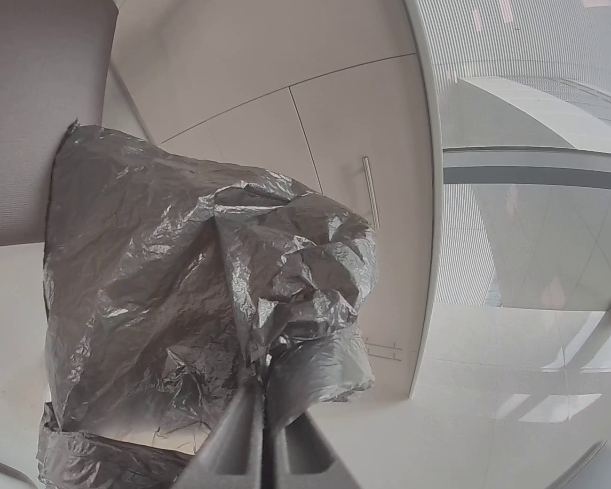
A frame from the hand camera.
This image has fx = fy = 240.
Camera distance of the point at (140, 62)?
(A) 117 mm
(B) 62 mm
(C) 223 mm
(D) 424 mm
(D)

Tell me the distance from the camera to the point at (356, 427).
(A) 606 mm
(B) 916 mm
(B)

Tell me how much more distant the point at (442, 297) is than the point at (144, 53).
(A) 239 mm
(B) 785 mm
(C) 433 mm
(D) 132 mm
(B)

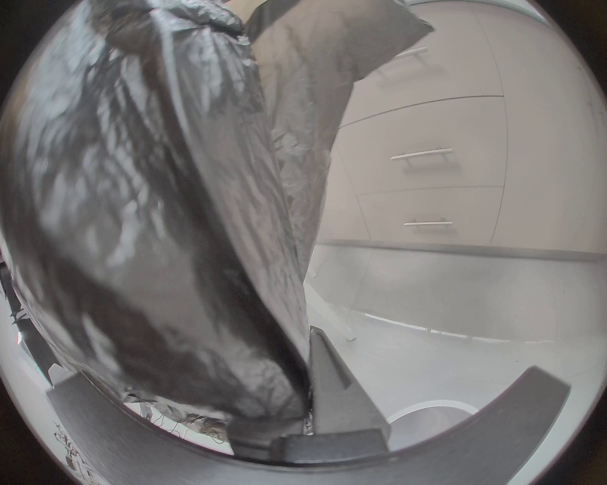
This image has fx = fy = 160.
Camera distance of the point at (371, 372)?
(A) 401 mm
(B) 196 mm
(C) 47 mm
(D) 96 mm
(A)

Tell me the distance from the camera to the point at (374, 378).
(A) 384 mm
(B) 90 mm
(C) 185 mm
(A)

